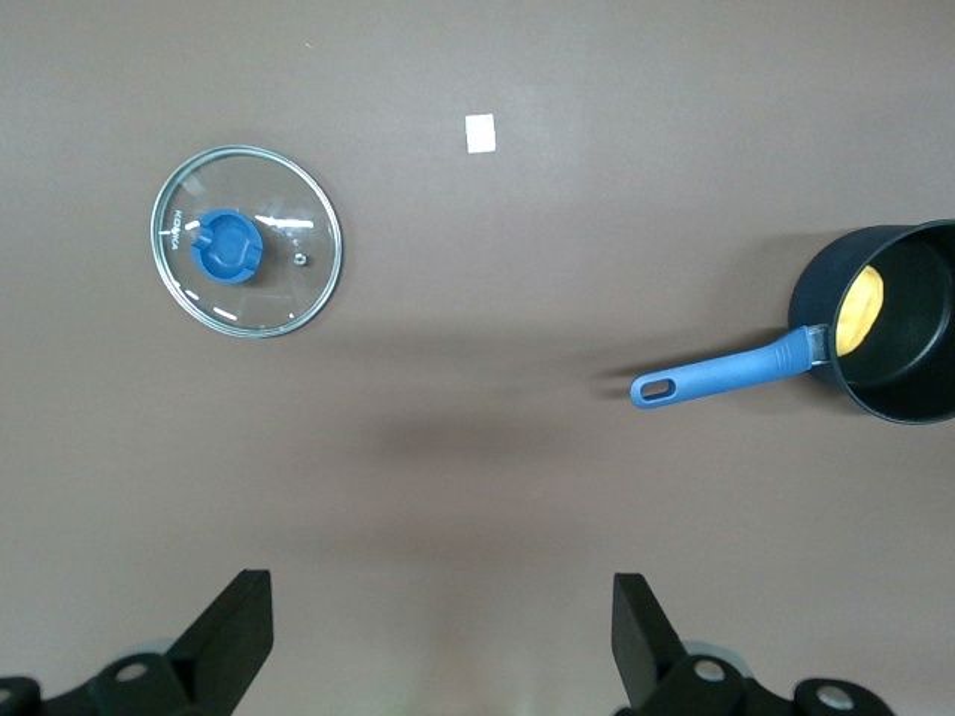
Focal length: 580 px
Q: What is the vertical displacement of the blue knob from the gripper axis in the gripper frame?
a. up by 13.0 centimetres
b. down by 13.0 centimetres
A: a. up by 13.0 centimetres
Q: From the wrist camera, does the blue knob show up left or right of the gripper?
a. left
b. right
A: a. left
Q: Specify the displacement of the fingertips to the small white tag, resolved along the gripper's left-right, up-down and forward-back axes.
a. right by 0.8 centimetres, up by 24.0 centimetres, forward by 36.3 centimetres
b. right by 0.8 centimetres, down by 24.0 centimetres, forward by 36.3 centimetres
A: a. right by 0.8 centimetres, up by 24.0 centimetres, forward by 36.3 centimetres
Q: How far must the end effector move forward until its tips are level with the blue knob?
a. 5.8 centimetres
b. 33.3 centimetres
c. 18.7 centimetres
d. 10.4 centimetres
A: b. 33.3 centimetres
